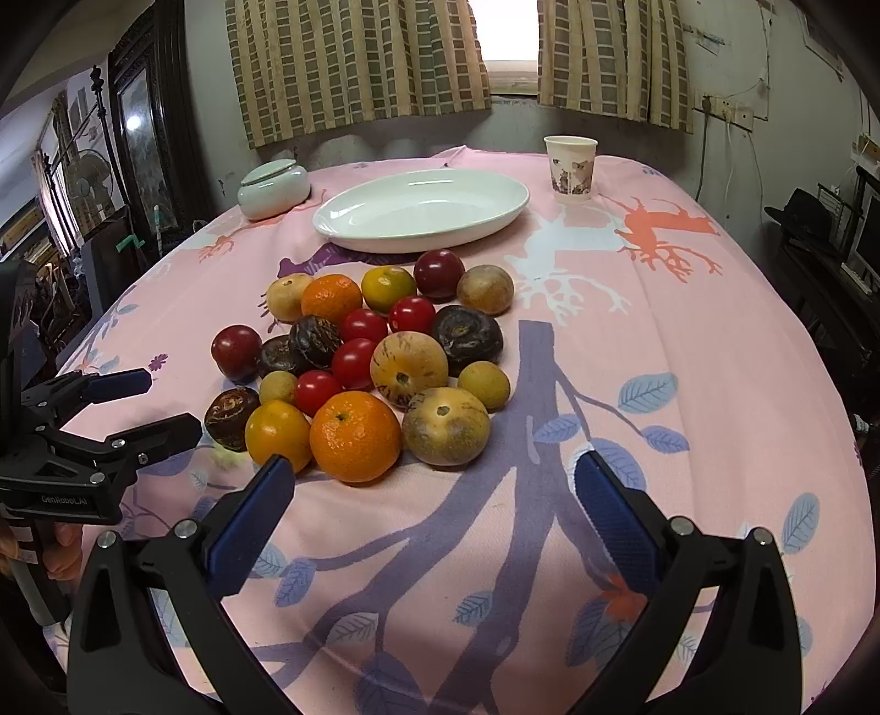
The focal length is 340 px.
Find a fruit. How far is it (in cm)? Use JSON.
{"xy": [356, 430], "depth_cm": 14.7}
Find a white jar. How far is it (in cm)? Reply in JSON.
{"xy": [279, 185], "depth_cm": 47.5}
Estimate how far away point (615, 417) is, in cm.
16.4
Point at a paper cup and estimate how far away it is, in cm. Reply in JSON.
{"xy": [572, 155], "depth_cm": 34.2}
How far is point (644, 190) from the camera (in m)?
0.404
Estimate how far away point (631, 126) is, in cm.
74.0
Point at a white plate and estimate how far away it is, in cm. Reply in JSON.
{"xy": [429, 209], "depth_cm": 40.2}
